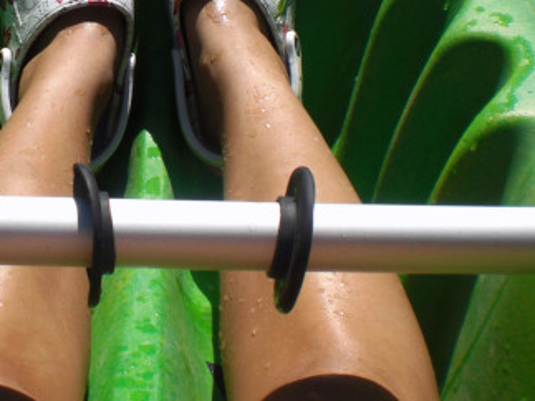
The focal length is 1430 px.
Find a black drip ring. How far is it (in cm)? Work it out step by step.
Pixel: (98, 229)
Opposite edges: (86, 164), (96, 305)
Span in pixels = sqrt((96 - 86)**2 + (305 - 164)**2) = 141 px
Real span ~ 6.3 cm
Depth = focal length * real span / span in pixels = 1430 * 6.3 / 141 = 63.9 cm
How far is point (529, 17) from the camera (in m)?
0.831
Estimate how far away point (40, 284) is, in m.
0.725
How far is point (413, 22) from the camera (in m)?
0.930
